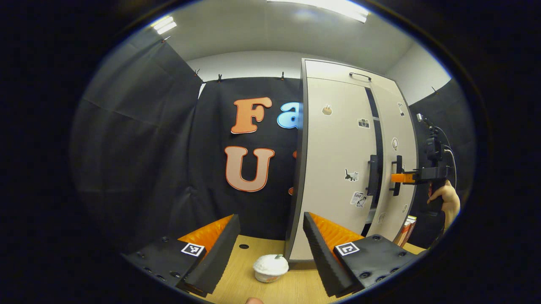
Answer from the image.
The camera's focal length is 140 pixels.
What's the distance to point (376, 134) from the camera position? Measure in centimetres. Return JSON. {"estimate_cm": 37.4}
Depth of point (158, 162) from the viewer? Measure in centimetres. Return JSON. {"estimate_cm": 56.5}
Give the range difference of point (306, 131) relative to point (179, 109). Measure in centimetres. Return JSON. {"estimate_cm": -30.1}
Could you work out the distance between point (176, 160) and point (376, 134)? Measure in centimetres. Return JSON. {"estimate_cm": 104.4}
